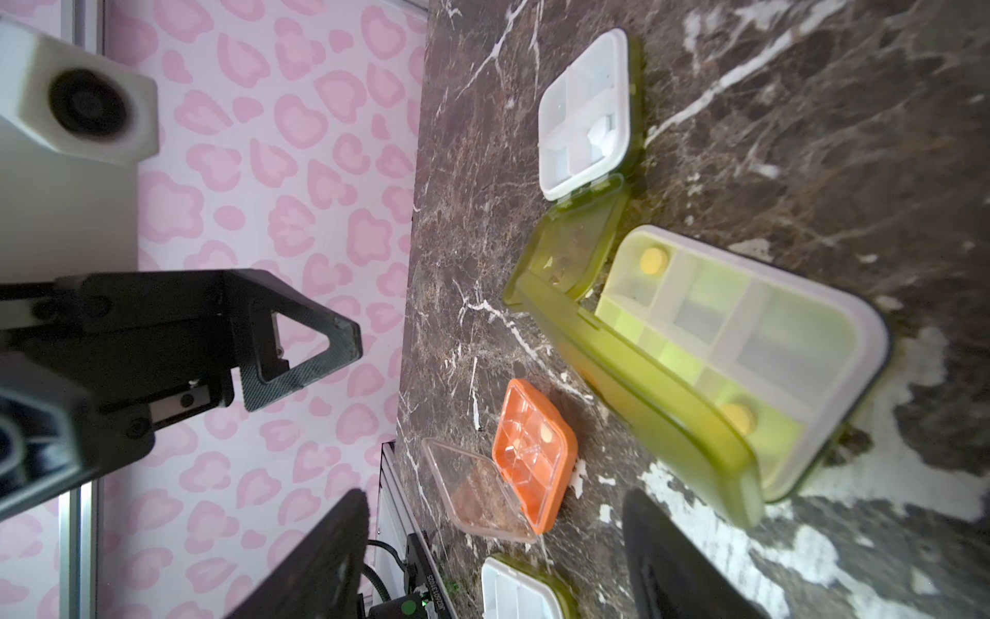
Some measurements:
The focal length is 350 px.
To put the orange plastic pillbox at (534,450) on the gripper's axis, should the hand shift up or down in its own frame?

down

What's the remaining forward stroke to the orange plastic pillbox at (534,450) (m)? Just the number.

0.097

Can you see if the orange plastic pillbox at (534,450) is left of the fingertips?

no

